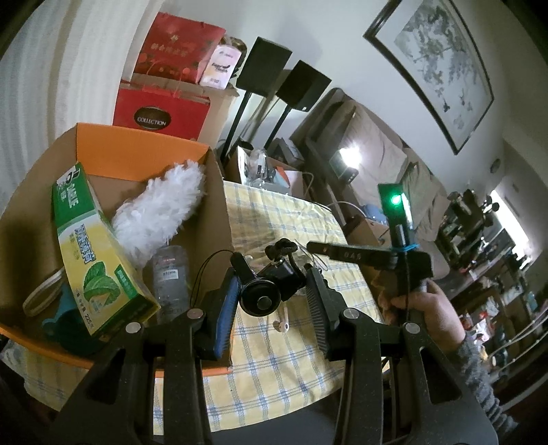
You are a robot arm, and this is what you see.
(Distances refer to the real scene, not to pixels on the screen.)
Measured point to point, the spot at column 217, row 176 and the spot at column 425, row 155 are 194.5 cm apart.
The spot at column 217, row 176 is at a depth of 26.8 cm.
In this photo, of the spot at column 275, row 196 and the spot at column 146, row 275, the one closer to the camera is the spot at column 146, row 275.
The z-distance from the camera to the spot at column 370, row 170 is 104.3 cm.
